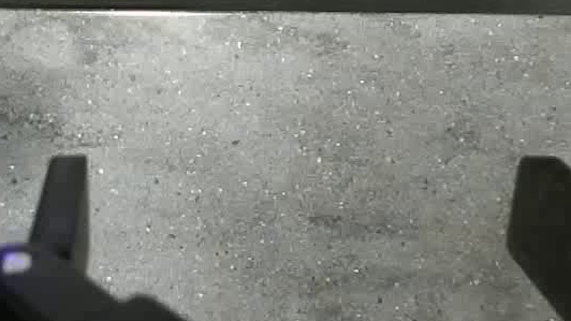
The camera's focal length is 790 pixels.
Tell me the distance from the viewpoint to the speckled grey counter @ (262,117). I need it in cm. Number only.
61.8
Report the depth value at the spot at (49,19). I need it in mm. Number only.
543
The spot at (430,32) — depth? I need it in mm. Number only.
649
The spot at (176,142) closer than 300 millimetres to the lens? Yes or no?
No
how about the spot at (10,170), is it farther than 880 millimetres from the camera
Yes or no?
No
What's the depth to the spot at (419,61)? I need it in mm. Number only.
652
